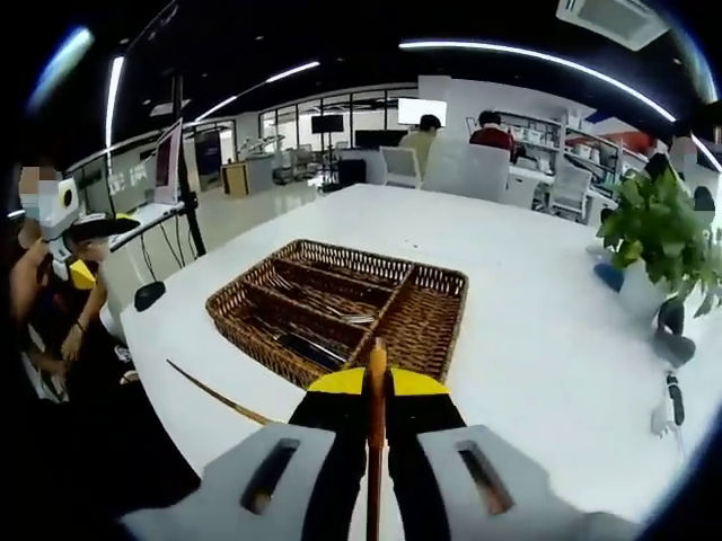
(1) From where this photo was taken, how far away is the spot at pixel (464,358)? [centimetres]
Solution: 28.9 centimetres
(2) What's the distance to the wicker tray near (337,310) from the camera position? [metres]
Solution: 0.364 metres
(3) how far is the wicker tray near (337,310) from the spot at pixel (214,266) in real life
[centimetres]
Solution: 37.1 centimetres
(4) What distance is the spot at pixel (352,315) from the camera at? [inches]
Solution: 14.0 inches
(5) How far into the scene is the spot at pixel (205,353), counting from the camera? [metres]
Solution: 0.274 metres
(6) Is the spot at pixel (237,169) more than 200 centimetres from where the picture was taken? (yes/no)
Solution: yes
